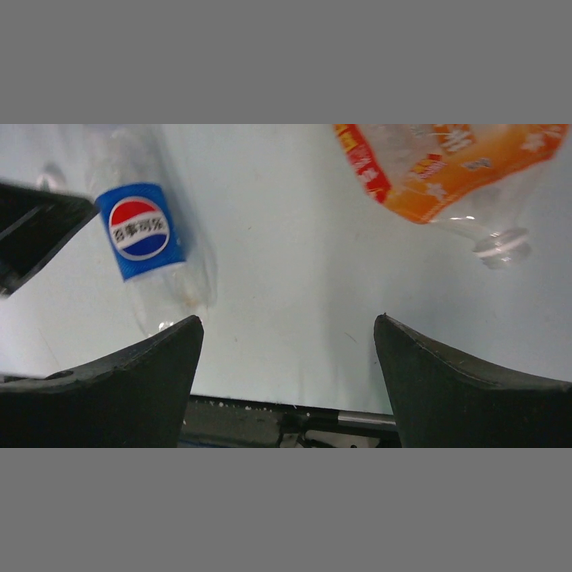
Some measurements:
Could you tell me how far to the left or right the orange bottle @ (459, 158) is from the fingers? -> 10.6 cm right
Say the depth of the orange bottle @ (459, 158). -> 17.8 cm
